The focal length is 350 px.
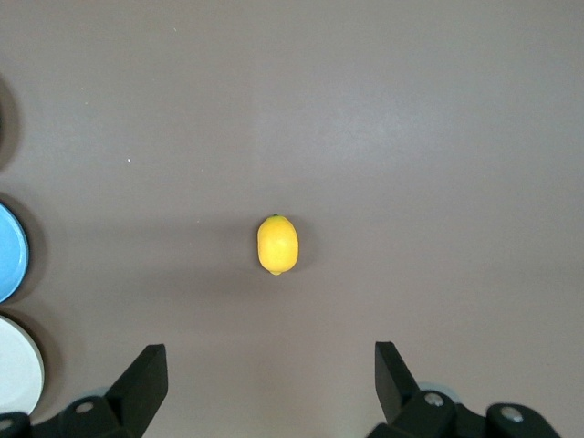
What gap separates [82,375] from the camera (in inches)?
24.31

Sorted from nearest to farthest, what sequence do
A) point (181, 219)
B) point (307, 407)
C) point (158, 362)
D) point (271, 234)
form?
1. point (158, 362)
2. point (271, 234)
3. point (181, 219)
4. point (307, 407)

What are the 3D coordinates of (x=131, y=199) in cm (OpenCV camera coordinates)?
(-26.3, -3.4, 57.0)

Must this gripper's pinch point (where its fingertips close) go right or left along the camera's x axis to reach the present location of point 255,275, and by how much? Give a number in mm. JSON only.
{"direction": "left", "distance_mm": 54}

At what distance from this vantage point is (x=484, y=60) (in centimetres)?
52.2

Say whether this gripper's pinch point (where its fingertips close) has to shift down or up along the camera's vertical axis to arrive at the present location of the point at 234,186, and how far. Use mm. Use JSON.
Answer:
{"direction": "up", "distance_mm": 113}

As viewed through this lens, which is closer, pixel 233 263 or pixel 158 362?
pixel 158 362

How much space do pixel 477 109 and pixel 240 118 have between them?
1.189 ft

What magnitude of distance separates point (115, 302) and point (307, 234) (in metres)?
0.347

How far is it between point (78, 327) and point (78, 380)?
0.102m

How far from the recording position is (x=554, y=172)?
54.2cm

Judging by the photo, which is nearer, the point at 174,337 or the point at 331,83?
the point at 331,83

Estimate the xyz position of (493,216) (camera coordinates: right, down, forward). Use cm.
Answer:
(31.5, -0.6, 55.5)

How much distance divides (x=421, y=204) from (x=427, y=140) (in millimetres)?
99

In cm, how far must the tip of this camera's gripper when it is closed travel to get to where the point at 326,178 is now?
41.5

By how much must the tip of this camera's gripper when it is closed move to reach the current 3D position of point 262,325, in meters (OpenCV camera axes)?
(-0.043, 0.117, 0.430)

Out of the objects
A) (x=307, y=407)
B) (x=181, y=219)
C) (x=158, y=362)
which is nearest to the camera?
(x=158, y=362)

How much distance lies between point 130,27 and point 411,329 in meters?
0.654

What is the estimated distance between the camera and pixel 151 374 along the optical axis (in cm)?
13.3

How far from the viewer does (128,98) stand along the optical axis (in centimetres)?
54.7

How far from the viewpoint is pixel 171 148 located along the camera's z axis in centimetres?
55.6

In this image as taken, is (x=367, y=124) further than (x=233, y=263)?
No

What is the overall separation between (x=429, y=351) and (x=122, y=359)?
527mm

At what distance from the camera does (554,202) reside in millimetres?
549

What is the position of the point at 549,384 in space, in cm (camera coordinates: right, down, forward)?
(43.3, 27.9, 59.3)

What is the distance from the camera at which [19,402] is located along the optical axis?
61.0 centimetres

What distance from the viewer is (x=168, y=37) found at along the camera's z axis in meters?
0.532
